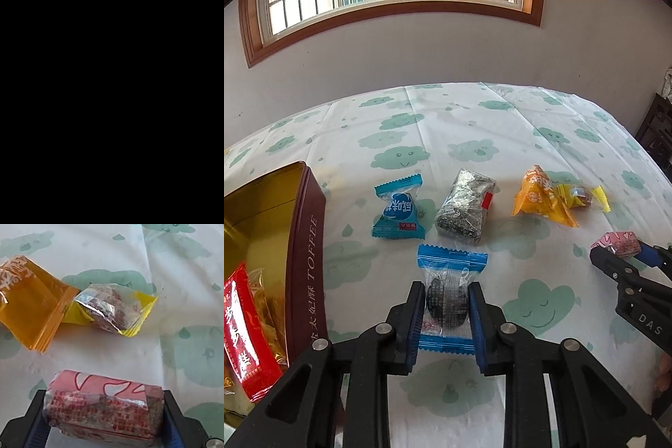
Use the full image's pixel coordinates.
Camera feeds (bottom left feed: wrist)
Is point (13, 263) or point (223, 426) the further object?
point (13, 263)

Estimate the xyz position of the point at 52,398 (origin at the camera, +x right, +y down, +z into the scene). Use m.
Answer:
(-0.024, 0.026, 0.101)

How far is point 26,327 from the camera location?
0.471 ft

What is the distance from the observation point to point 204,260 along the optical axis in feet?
0.67

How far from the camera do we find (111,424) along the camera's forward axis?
9.6 cm

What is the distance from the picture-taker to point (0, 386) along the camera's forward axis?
139 millimetres

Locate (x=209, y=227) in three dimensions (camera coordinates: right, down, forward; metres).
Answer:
(0.104, -0.113, 0.242)

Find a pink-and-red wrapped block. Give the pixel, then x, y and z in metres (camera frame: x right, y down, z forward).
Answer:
(103, 411), at (-0.003, 0.029, 0.097)

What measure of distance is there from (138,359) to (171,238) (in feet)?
0.46

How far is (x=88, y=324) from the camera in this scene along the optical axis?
16.4 cm

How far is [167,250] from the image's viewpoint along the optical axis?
0.21 metres

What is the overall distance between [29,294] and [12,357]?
0.04 meters

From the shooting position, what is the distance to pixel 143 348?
152 millimetres

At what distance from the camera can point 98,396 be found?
3.93 inches

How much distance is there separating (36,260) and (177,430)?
18.8 centimetres

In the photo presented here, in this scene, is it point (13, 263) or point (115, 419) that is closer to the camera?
point (115, 419)

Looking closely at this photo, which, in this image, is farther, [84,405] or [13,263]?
[13,263]

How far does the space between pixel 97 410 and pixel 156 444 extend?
4.0 cm
